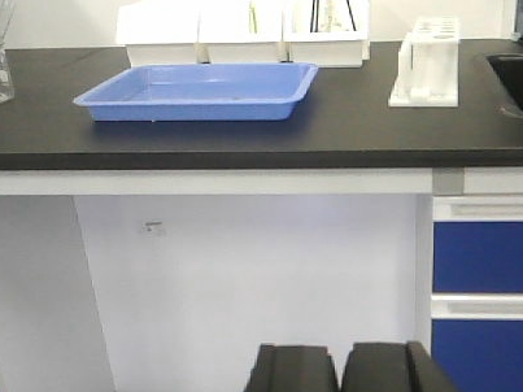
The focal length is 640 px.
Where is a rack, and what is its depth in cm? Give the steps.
Pixel: (427, 62)
Edge pixels: (399, 62), (457, 62)
Size in the image = 457 - 399 = 58 px
Real size: about 9.1 cm
Depth = focal length * real size / size in the image = 640 * 9.1 / 58 = 100.4 cm
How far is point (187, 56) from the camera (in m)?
1.228
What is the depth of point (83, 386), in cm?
130.4
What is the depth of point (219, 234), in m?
1.265
